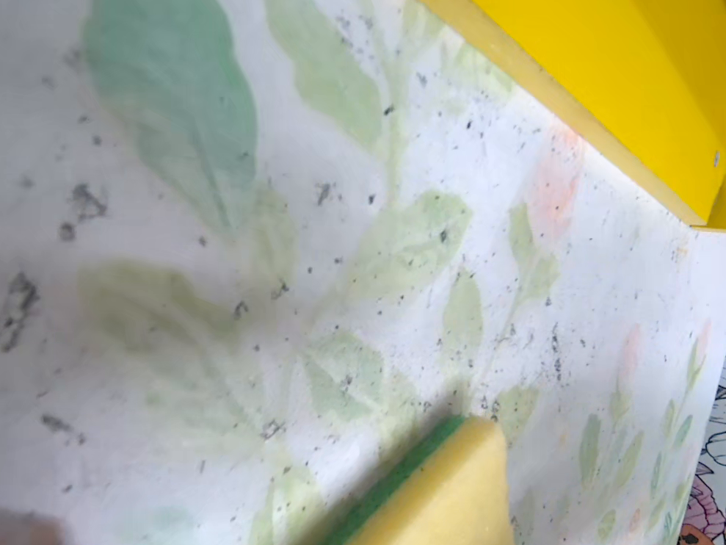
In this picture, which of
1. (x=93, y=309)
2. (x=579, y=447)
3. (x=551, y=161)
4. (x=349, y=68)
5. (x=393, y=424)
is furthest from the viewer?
(x=579, y=447)

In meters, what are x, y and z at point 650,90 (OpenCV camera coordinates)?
(0.126, -0.073, 0.232)

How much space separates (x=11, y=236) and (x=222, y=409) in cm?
5.4

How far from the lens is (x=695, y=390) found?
46.1 centimetres

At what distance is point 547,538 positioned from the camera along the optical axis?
0.271 m

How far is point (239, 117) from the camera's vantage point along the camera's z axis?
4.24 inches

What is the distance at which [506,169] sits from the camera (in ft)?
0.600

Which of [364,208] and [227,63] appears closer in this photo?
[227,63]

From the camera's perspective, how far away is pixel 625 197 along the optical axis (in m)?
0.264

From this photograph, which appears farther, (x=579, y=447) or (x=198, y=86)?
(x=579, y=447)

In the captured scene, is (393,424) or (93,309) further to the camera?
(393,424)

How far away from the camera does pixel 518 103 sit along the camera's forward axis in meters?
0.182

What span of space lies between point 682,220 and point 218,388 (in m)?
0.335

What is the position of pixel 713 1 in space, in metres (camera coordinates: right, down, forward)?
(0.176, -0.125, 0.270)

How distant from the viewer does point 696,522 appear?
595mm

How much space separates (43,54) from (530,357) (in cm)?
19.8

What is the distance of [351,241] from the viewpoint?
135mm

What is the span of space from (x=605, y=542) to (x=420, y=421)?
272 millimetres

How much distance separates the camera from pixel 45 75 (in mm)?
82

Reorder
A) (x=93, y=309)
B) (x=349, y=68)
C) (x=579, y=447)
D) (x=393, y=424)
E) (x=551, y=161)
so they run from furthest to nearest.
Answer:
(x=579, y=447), (x=551, y=161), (x=393, y=424), (x=349, y=68), (x=93, y=309)

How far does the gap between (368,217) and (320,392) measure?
47mm

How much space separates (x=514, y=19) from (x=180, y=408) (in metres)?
0.134

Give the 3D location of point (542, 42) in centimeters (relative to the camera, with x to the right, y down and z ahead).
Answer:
(5.5, -6.6, 16.3)
